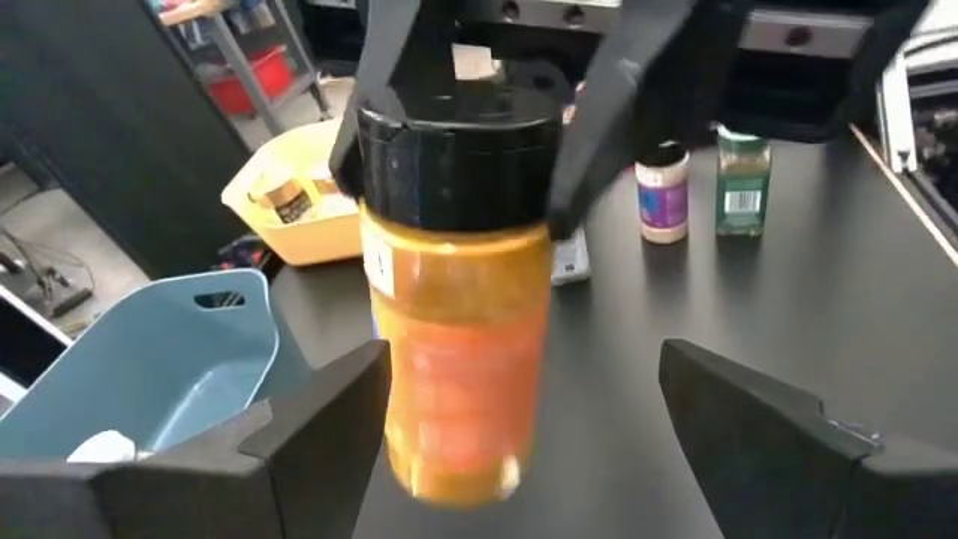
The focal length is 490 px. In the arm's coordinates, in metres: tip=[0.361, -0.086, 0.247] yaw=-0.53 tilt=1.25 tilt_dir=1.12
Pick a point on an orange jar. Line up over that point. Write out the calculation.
Orange jar: pixel (451, 373)
Where the gripper would land: (528, 358)
Gap right in the picture ≈ -0.019 m
Gap up in the picture ≈ 0.001 m
Picture right, in the arm's axes = (cos(yaw), sin(yaw)) = (cos(-0.53), sin(-0.53)) = (0.863, -0.506)
Picture up, in the arm's axes = (-sin(yaw), cos(yaw)) = (0.506, 0.863)
Move = gap right × picture right + gap up × picture up = -0.019 × (0.863, -0.506) + 0.001 × (0.506, 0.863) = (-0.016, 0.010) m
Target = tip + move = (0.361, -0.086) + (-0.016, 0.010) = (0.345, -0.076) m
Distance to move = √((-0.016)² + 0.010²) = 0.019 m
Lined up before the move (within 0.02 m)? 0.019 < 0.02, so yes
